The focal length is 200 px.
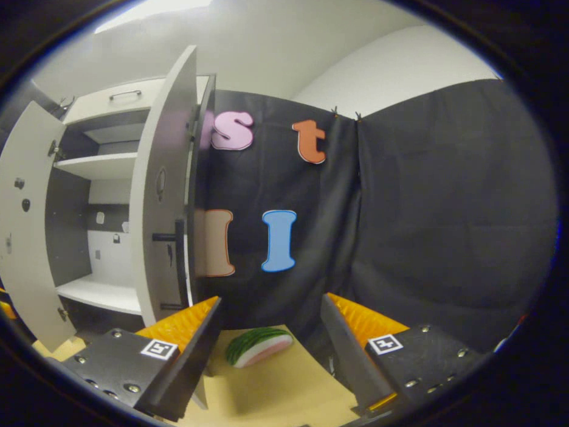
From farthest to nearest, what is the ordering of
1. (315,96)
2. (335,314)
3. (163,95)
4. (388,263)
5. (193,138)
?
(315,96) > (388,263) > (193,138) > (163,95) > (335,314)

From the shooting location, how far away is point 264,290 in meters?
0.827

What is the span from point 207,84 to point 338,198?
31.81 inches

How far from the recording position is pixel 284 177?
872 mm

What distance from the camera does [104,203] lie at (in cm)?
51.2

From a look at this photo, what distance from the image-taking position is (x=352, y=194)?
3.312 feet

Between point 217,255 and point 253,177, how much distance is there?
1.329 ft

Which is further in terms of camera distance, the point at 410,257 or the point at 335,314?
the point at 410,257

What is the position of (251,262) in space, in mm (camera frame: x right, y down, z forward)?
(-139, 241, 808)

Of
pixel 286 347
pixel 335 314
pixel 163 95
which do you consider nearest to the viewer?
pixel 335 314

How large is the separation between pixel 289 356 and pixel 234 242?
614mm

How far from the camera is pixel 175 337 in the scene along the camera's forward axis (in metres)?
0.073

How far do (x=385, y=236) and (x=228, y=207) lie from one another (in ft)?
2.439

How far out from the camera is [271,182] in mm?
846

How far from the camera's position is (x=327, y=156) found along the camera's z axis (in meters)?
0.983

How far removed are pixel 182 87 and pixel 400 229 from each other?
0.951m

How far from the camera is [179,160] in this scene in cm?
28.6

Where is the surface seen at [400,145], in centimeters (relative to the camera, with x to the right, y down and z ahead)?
(60.2, -39.8, 81.9)

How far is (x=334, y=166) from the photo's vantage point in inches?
38.73

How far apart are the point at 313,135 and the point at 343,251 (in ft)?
2.327

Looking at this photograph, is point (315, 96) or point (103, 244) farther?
point (315, 96)

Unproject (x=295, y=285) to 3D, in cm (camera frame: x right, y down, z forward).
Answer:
(5.7, 39.4, 88.3)
